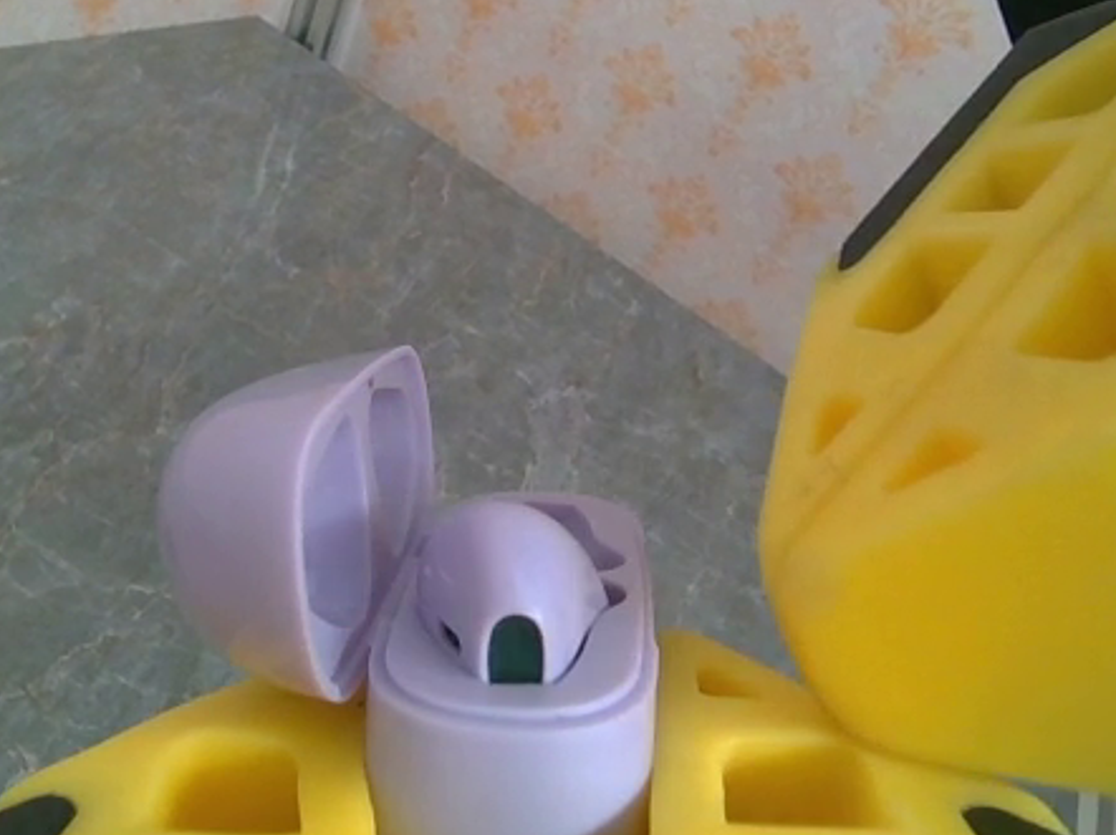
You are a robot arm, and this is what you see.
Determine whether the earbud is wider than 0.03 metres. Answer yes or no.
No
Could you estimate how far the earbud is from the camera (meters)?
0.064 metres
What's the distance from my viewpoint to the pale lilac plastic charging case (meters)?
0.063 metres
